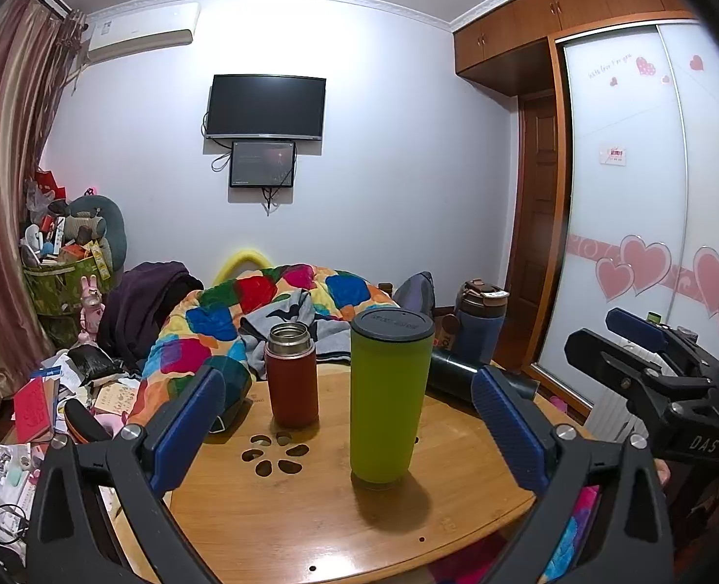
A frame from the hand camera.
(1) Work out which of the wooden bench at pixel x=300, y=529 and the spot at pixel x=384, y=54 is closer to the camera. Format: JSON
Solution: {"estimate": "wooden bench at pixel x=300, y=529"}
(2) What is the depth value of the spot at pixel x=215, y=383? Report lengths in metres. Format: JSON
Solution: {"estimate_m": 0.099}
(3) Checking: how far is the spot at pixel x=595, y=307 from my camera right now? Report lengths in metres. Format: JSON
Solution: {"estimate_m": 1.167}
